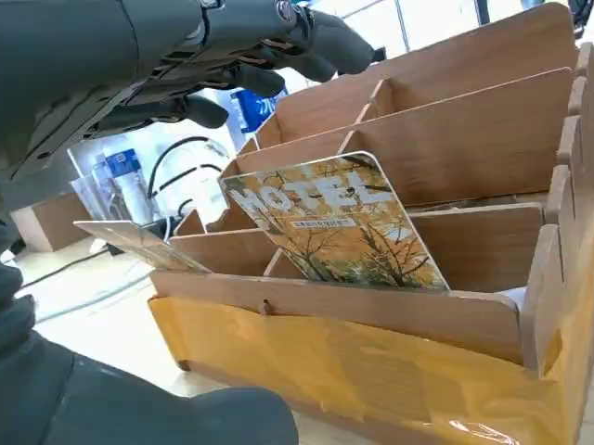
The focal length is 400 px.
Can you tell me which is farther away, point x=227, y=139 or point x=544, y=212? Answer in JSON. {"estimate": "point x=227, y=139"}
Can you tell me which is farther away, point x=479, y=79 or point x=496, y=263? Answer in JSON. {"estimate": "point x=479, y=79"}
Can you tell me which is farther away, point x=566, y=369 or point x=524, y=97? Answer in JSON. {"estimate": "point x=524, y=97"}
How far does point x=544, y=212 sit from point x=566, y=369, in cm? Answer in JSON. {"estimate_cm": 4.2}
Quick one: depth of point x=498, y=243, in cm? Answer in JSON. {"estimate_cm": 12.6}
Say how far point x=498, y=243 is from point x=227, y=139. [cm] Answer in JSON. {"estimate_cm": 38.9}
Estimate, in the real 3D scene, the distance from point x=524, y=97 to point x=496, y=263. [cm] Answer in JSON. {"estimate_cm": 7.5}
